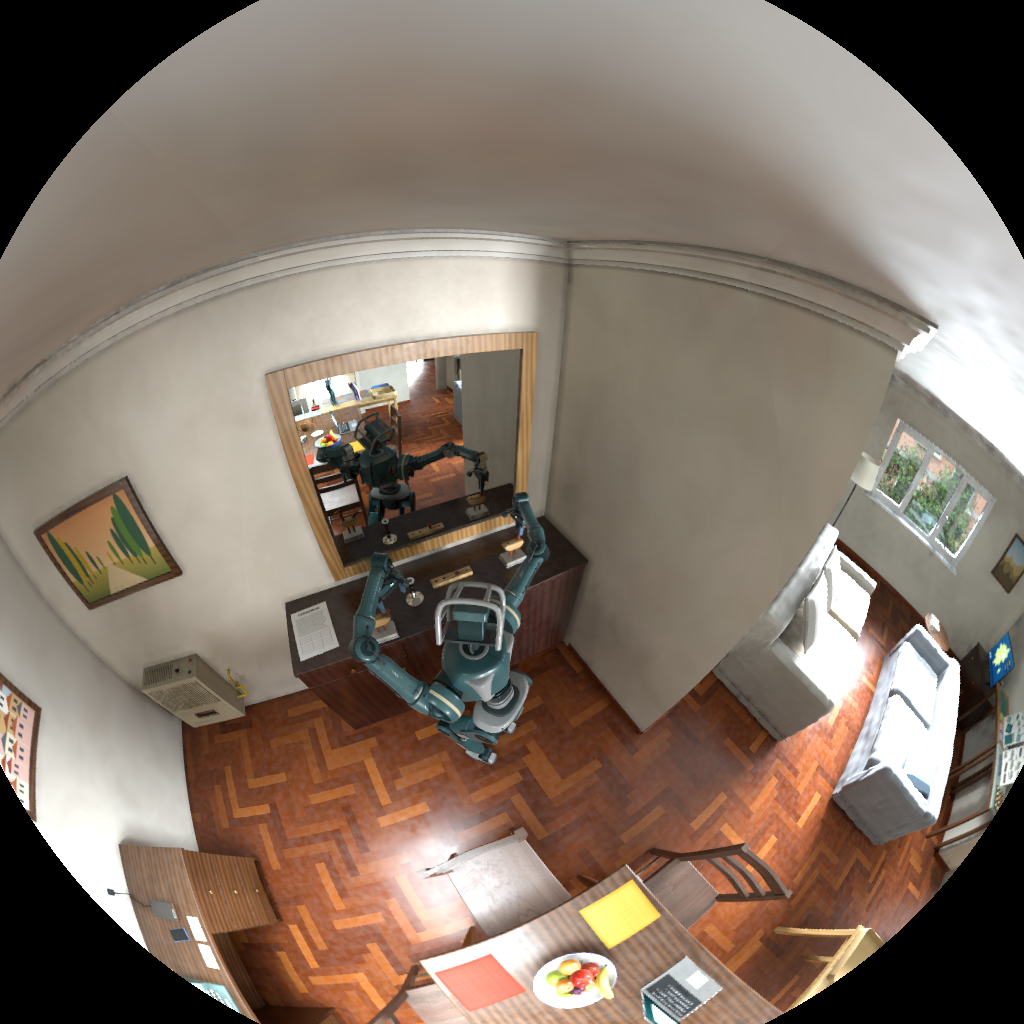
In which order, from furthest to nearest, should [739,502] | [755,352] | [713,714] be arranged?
[713,714] > [739,502] > [755,352]

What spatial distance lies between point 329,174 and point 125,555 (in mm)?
1744

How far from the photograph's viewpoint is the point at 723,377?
0.90 metres

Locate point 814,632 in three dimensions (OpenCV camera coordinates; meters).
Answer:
(2.004, 0.798, 1.555)

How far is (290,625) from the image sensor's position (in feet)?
4.62

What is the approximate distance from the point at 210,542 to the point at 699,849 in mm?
3152

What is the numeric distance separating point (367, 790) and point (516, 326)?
266.7 cm

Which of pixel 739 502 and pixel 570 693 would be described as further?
pixel 570 693

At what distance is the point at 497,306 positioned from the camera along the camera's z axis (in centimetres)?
126.3

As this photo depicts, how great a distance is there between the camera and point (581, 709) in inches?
79.61

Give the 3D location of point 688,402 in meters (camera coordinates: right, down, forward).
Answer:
(0.615, -0.382, 1.050)

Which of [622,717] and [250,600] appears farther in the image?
[622,717]

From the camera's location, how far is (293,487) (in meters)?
1.25

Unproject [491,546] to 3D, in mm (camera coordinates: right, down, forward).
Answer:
(-116, 195, 1938)

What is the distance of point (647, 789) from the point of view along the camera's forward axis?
1.54 meters

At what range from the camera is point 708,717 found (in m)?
1.89

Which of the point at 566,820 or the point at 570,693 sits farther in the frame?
the point at 570,693

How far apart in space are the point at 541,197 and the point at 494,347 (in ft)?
2.74

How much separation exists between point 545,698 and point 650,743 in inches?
31.45

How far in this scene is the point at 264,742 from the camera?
1.56 m

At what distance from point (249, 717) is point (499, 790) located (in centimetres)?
184.6

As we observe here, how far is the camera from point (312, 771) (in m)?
1.50

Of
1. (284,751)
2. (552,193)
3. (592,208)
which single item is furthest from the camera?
(284,751)
